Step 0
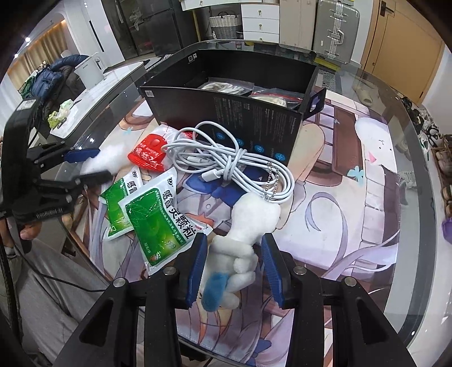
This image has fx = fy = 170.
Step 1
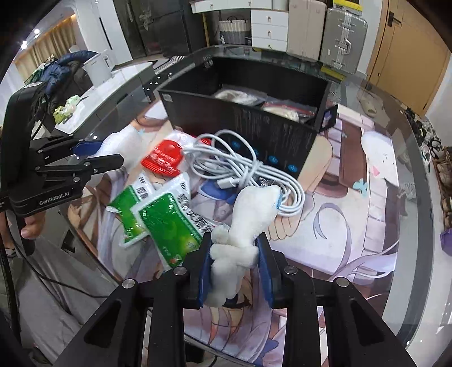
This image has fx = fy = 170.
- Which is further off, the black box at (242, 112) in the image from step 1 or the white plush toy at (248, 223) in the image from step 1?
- The black box
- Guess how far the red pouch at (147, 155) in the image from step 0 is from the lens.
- 164 mm
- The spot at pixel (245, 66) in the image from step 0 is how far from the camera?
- 188 mm
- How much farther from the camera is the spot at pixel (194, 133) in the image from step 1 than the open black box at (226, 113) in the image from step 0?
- 63 mm
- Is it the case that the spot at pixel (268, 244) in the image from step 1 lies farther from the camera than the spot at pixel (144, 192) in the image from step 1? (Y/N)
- N
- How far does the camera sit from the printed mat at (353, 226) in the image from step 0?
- 139 mm
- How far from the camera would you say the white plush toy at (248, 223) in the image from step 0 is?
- 118 mm
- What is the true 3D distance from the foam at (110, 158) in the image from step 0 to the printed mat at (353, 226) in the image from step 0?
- 288 mm
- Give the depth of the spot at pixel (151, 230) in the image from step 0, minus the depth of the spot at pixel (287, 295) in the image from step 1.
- 72 mm
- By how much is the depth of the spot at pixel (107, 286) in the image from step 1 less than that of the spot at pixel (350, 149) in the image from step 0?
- 41 mm
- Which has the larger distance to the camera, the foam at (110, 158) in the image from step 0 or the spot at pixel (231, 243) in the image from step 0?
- The foam at (110, 158) in the image from step 0
